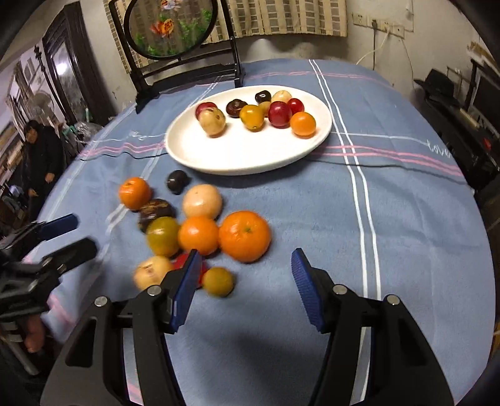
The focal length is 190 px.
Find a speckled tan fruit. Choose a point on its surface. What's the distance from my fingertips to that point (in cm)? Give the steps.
Where the fingertips would meet: pixel (249, 257), depth ~ 12.9 cm
Speckled tan fruit: pixel (202, 200), depth ~ 19.2 cm
Ahead = object depth - fingertip depth = 19.2 - 12.9 = 6.3 cm
Right of the fingertips ~ -4.7 cm
Down from the fingertips ~ -4.0 cm
Straight-line distance = sqrt(ahead**2 + right**2 + down**2) = sqrt(6.3**2 + (-4.7)**2 + (-4.0)**2) = 8.8 cm
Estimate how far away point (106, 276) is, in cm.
17.9
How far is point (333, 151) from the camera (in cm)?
23.2
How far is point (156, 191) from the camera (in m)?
0.255
